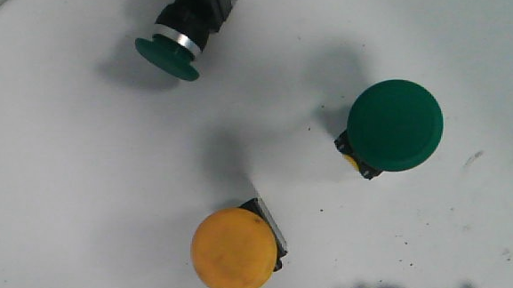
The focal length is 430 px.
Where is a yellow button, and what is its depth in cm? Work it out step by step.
Location: (235, 248)
Opposite edges: (191, 252), (276, 252)
Span in the image = 276 - 191 = 85 px
Real span ≈ 3.8 cm
Depth = focal length * real span / span in the image = 430 * 3.8 / 85 = 19.2 cm
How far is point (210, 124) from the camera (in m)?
0.268
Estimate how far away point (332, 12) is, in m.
0.256
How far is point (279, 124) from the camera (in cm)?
26.2
